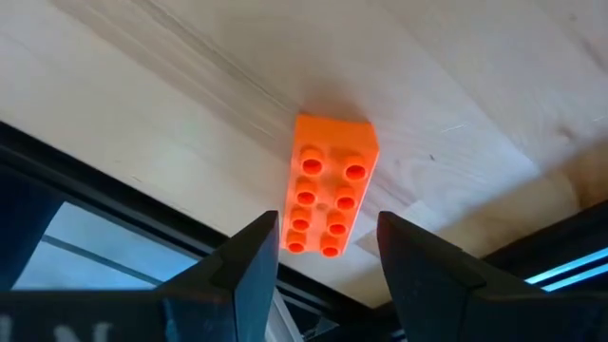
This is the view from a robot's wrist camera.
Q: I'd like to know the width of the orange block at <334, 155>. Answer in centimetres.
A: 3.3 cm
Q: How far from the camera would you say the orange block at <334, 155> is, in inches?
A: 4.9 in
